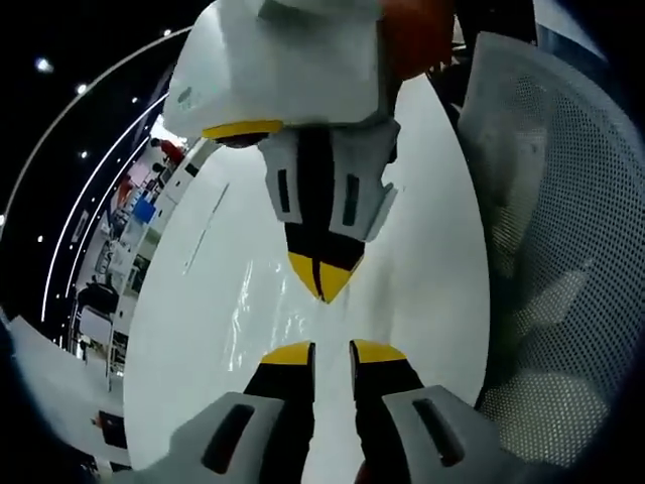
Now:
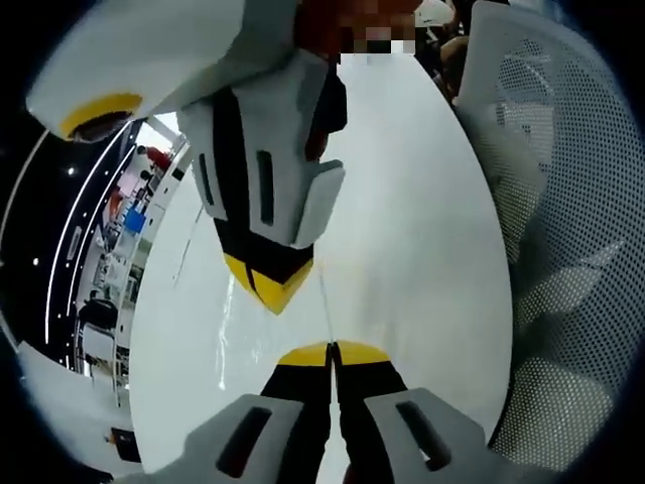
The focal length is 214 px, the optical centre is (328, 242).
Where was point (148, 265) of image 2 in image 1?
[156, 255]
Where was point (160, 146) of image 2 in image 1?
[174, 140]
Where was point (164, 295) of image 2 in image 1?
[174, 283]
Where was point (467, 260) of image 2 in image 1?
[454, 259]
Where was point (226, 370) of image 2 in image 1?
[234, 350]
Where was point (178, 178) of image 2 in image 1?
[192, 174]
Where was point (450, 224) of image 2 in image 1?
[443, 229]
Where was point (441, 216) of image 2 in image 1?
[436, 222]
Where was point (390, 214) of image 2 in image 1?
[393, 218]
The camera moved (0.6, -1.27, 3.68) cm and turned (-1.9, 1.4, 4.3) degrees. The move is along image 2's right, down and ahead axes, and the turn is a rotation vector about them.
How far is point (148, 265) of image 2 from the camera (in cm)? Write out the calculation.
Same point in image 1: (156, 255)
Lens distortion: too large to triangulate
Depth by eye ≈ 70.9 cm
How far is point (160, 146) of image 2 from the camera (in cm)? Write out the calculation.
Same point in image 1: (174, 140)
Lens distortion: too large to triangulate
Depth by eye ≈ 390.0 cm
